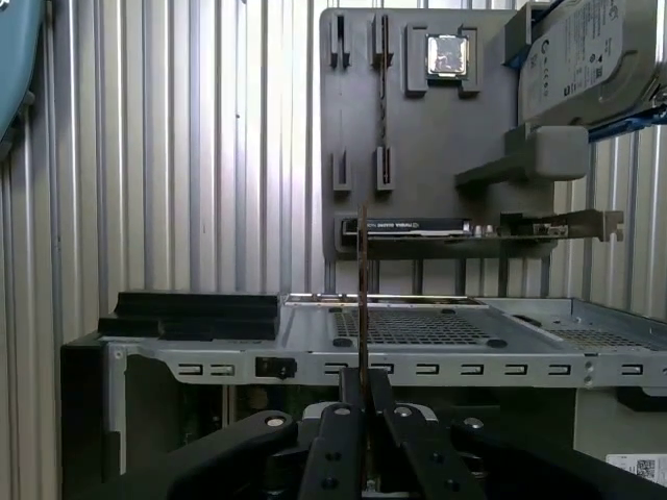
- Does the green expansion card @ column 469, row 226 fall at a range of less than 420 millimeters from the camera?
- yes
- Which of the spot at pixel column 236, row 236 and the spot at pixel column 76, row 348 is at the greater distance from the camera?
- the spot at pixel column 236, row 236
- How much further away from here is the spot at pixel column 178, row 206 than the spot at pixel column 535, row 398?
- 93 millimeters
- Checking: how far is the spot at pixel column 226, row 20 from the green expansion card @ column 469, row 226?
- 266 millimeters
